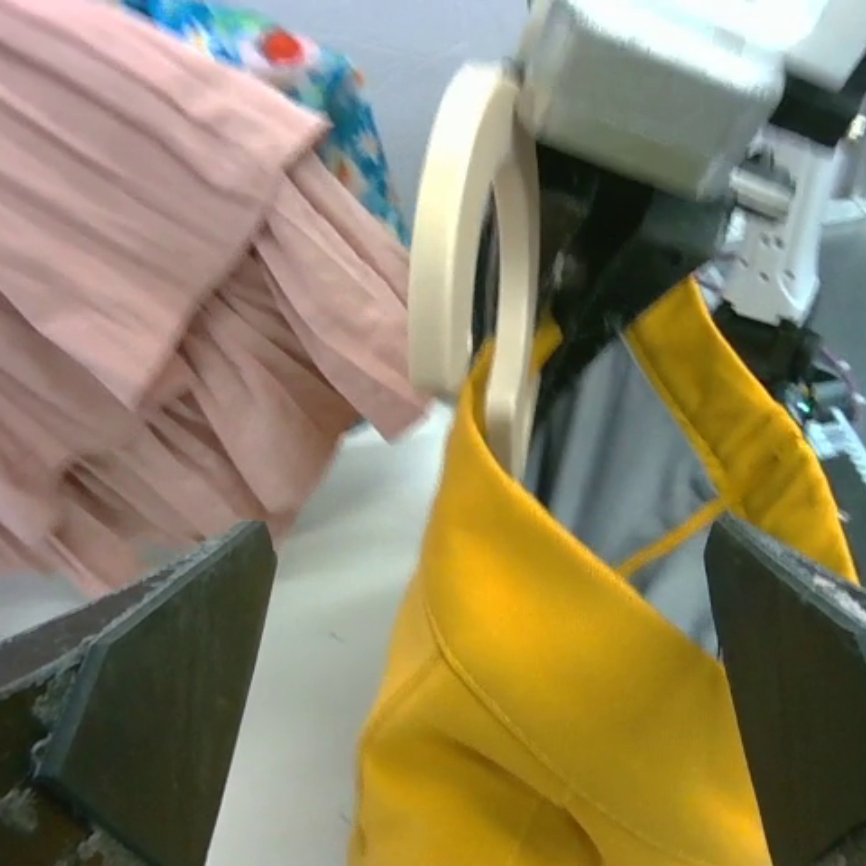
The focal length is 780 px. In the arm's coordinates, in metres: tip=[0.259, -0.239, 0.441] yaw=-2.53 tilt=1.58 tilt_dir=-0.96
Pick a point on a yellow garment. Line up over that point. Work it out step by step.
Yellow garment: pixel (551, 744)
Spot straight below the gripper: (493, 561)
Gap right in the picture ≈ 0.009 m
Gap up in the picture ≈ -0.029 m
Picture right, in the arm's axes = (cos(yaw), sin(yaw)) = (cos(-2.53), sin(-2.53)) = (-0.819, -0.574)
Picture up, in the arm's axes = (-sin(yaw), cos(yaw)) = (0.574, -0.819)
Move = gap right × picture right + gap up × picture up = 0.009 × (-0.819, -0.574) + (-0.029) × (0.574, -0.819) = (-0.024, 0.019) m
New position = tip + move = (0.259, -0.239) + (-0.024, 0.019) = (0.235, -0.220) m
Distance to move = √((-0.024)² + 0.019²) = 0.031 m
Lined up before the move (within 0.02 m)? 0.031 ≥ 0.02, so no
